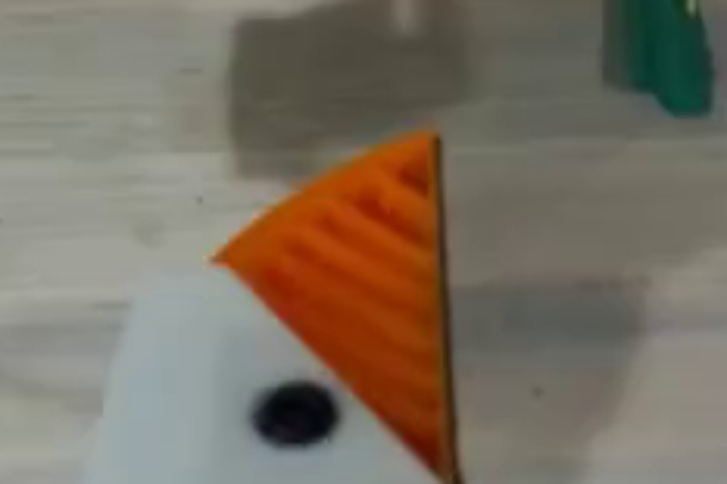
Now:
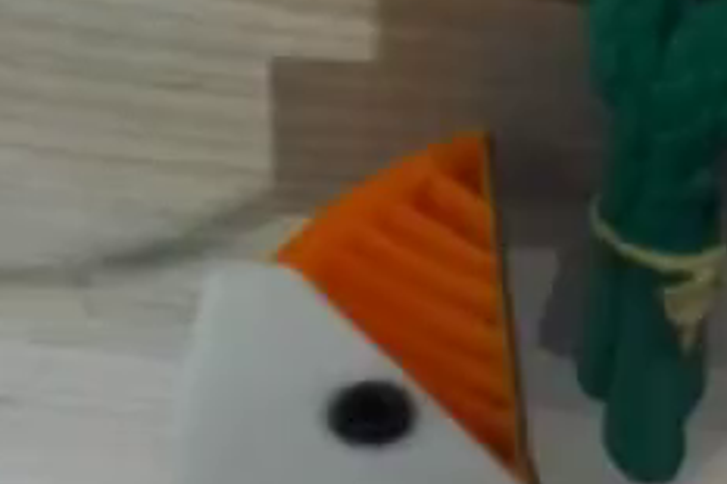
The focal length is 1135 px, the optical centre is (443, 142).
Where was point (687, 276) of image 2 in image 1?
out of view
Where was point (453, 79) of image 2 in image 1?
out of view
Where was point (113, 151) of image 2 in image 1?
out of view
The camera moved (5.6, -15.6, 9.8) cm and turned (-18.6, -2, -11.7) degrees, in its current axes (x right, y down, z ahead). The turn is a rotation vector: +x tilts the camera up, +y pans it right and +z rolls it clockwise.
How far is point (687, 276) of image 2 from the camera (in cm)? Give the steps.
Same point in image 1: out of view, so can't triangulate
Estimated depth ≈ 18.9 cm
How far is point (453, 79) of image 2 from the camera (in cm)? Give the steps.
Same point in image 1: out of view, so can't triangulate
Estimated depth ≈ 19.5 cm
